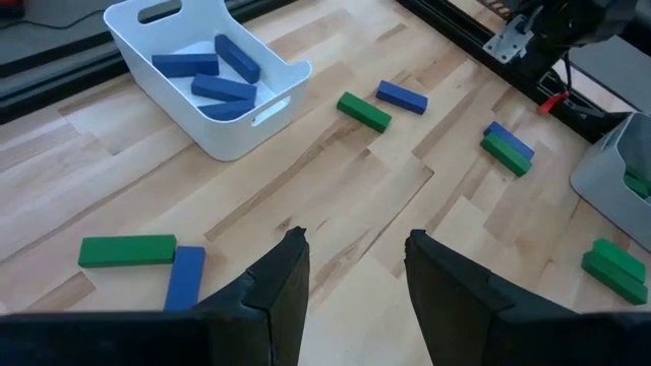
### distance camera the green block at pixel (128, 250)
29.3 cm

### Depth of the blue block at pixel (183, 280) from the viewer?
29.1 cm

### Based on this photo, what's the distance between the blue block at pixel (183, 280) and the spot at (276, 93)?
25.5 cm

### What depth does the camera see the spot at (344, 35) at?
53.7 cm

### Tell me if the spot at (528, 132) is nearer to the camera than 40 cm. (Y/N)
N

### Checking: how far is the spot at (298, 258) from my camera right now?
8.2 cm

